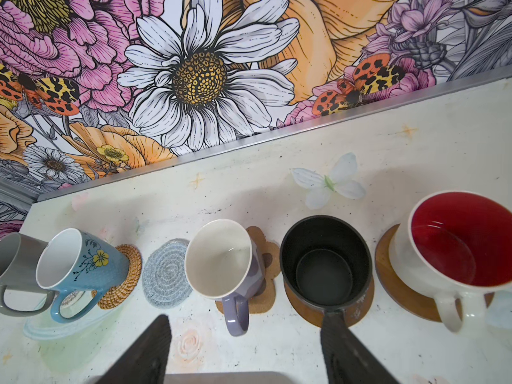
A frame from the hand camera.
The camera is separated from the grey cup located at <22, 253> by 13.2in.
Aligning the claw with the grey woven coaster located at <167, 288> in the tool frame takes 4.9in to the left and 7.4in down.
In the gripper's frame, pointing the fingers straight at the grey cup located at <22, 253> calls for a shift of 13.6in to the left and 5.1in down.
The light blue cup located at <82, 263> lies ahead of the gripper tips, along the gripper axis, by 7.0in.
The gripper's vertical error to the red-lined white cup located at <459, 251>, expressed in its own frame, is 2.6in down.
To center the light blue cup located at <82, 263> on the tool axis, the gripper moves 9.0in to the left and 4.7in down.
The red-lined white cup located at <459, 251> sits 11.1in from the gripper's fingertips.
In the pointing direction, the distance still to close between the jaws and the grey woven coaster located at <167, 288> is 7.7in.
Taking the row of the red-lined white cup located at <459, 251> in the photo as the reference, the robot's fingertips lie below it.
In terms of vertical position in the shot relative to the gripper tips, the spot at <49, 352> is further down.
